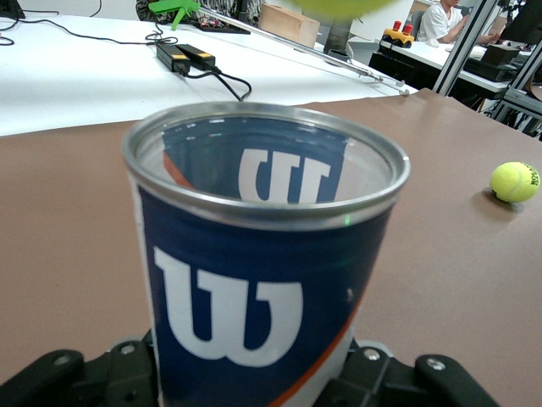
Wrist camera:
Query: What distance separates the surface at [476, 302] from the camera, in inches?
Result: The depth is 14 inches.
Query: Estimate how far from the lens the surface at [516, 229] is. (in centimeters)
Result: It's roughly 48 centimeters from the lens.
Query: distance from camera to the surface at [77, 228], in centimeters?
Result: Estimated at 31 centimeters.
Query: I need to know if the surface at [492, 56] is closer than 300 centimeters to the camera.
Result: Yes
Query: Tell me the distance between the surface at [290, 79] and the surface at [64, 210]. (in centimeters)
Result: I'd say 65 centimeters.
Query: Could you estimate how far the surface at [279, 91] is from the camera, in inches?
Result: I'd estimate 29 inches.
